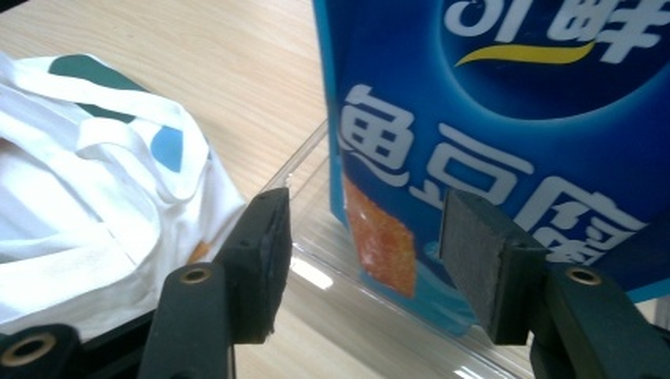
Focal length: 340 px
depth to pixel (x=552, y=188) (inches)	5
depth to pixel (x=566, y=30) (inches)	4
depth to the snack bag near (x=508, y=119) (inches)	5
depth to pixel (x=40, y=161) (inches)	13
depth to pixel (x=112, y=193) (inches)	10
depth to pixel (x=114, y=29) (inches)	18
